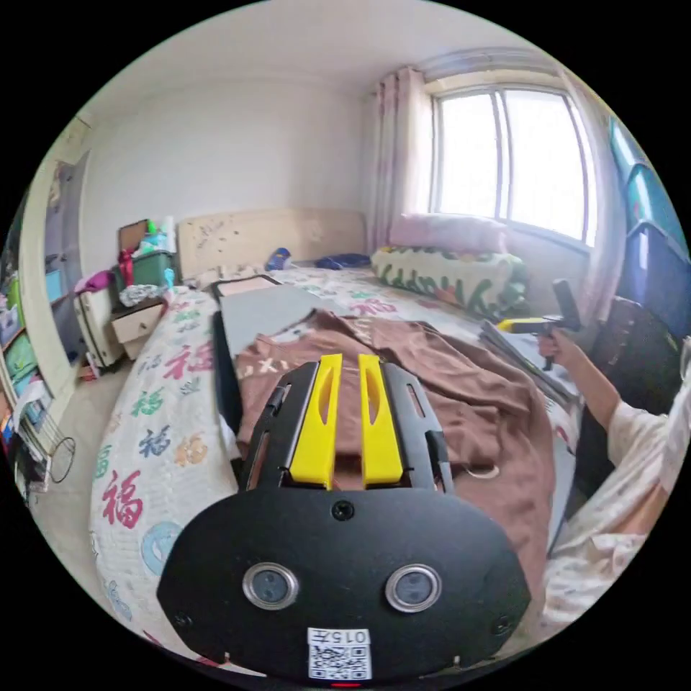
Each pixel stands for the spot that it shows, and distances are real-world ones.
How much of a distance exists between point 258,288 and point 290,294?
43.8 centimetres

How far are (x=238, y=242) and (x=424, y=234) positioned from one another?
6.775 feet

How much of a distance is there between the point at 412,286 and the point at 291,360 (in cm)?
130.9

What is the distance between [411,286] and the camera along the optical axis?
1552mm

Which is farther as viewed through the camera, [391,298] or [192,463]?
[391,298]

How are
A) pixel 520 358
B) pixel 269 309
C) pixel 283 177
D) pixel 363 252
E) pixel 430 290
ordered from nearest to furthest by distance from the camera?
1. pixel 520 358
2. pixel 269 309
3. pixel 430 290
4. pixel 283 177
5. pixel 363 252

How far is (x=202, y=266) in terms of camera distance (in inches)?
73.22

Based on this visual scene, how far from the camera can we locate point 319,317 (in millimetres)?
849

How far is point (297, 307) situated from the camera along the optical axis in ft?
3.488

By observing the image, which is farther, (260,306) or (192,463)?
(260,306)

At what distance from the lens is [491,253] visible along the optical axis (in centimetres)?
109.3

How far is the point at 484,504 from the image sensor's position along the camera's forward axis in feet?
0.775

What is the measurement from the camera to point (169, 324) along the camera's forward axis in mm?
930

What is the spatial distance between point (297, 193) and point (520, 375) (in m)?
2.929

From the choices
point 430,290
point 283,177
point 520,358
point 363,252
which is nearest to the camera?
point 520,358

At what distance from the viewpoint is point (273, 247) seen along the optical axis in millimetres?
2237

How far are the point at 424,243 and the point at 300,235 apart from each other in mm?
1660

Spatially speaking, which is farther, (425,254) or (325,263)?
(325,263)

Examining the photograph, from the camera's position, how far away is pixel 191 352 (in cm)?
66.6

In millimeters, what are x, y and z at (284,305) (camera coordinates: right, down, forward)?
(-370, -268, 1094)

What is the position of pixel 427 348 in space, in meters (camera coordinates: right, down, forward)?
(0.269, -0.017, 0.672)

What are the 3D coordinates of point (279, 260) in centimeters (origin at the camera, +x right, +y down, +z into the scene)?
(-87.3, -115.1, 227.5)

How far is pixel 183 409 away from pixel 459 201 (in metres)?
2.893
